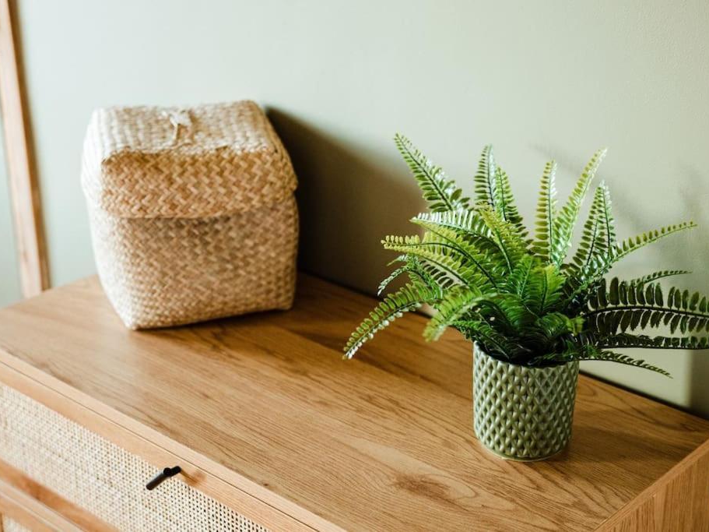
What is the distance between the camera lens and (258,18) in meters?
1.44

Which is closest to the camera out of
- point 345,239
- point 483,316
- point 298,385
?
point 483,316

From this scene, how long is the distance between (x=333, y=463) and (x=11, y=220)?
1249mm

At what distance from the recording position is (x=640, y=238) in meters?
0.99

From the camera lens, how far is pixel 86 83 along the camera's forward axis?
176 cm

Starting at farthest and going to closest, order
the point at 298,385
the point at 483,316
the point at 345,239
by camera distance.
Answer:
1. the point at 345,239
2. the point at 298,385
3. the point at 483,316

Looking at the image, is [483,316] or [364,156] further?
[364,156]

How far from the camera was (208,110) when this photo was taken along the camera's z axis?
1430mm

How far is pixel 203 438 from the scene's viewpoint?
1.10 meters

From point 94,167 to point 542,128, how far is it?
2.07 ft

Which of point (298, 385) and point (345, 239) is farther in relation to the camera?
point (345, 239)

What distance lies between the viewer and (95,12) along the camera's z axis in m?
1.68

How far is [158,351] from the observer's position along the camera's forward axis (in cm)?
130

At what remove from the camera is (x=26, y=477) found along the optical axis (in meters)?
1.40

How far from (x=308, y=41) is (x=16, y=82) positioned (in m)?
0.78

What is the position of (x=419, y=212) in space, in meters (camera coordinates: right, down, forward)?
(0.10, -0.08, 1.36)

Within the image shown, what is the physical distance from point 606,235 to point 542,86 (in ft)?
0.77

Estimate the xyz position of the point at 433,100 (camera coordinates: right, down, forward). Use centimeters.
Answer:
(11, -24, 128)

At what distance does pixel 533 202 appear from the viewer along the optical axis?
1.22 meters

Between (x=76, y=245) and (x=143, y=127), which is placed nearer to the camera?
(x=143, y=127)

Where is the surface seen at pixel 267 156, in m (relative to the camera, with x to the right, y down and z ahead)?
(-0.13, -0.16, 1.30)

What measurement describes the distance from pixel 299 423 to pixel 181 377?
0.21m

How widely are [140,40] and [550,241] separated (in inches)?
37.2
